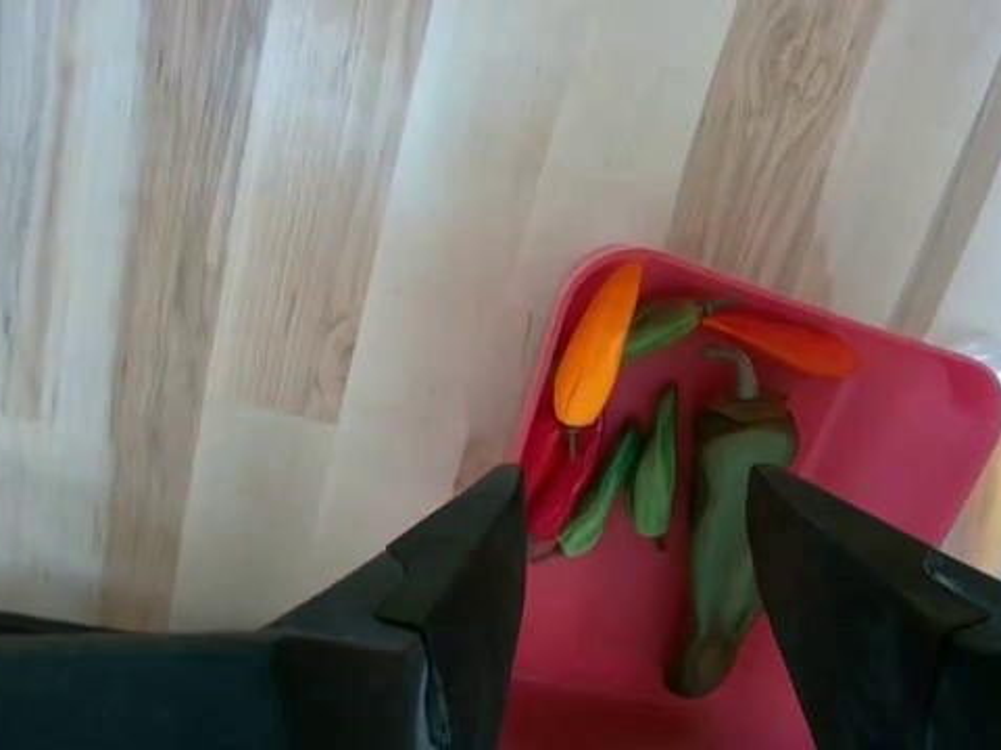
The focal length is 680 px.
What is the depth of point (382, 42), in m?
0.198
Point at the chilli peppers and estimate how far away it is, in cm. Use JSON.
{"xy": [595, 346], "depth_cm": 20.7}
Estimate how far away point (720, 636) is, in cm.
23.6
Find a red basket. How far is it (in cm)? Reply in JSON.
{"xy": [904, 446], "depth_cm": 21.0}
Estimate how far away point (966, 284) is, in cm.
24.1
